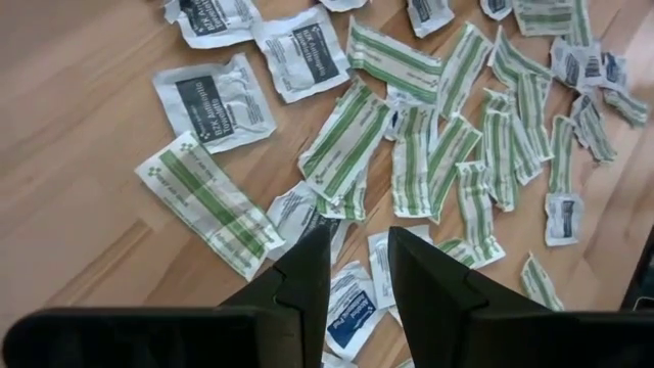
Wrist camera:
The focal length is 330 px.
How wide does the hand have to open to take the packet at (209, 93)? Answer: About 5 centimetres across.
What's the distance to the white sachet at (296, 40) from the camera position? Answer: The camera is 21 centimetres from the white sachet at (296, 40).
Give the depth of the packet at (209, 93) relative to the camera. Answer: Close to 19 centimetres.
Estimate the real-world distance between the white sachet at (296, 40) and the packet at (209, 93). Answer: Estimated: 7 centimetres.
